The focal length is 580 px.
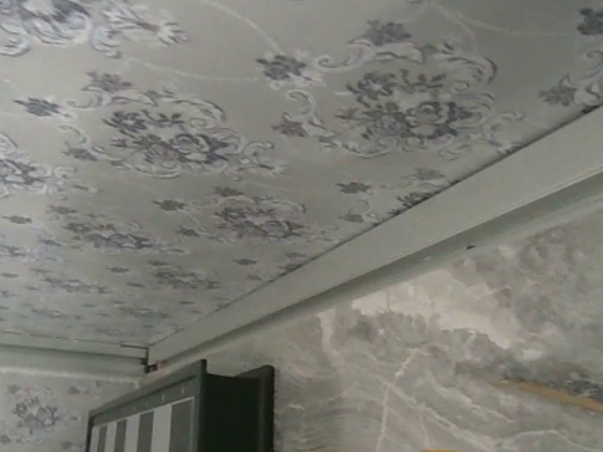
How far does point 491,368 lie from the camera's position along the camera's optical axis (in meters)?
0.19

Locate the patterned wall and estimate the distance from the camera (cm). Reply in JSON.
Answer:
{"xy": [153, 133], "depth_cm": 21.3}

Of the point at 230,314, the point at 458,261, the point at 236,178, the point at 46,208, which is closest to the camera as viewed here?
the point at 458,261

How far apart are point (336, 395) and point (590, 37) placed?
6.77 inches

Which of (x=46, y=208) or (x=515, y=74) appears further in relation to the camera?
(x=46, y=208)

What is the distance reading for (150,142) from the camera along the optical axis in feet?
0.72

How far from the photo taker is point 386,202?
26.6 centimetres

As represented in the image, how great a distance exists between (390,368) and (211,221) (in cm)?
11.8

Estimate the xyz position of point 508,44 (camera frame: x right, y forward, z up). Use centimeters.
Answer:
(5.8, 16.9, 5.0)

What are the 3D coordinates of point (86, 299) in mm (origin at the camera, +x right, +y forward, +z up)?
(-171, 441, -58)

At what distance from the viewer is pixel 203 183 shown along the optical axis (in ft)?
0.82

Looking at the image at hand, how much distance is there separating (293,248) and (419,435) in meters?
0.14

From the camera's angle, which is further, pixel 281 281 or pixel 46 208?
pixel 281 281

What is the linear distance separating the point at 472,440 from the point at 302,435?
0.11 meters

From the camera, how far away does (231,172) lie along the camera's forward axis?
24.1 centimetres

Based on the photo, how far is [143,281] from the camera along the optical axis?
0.39m

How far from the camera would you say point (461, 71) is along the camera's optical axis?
18.0cm

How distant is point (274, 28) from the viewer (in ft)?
0.53
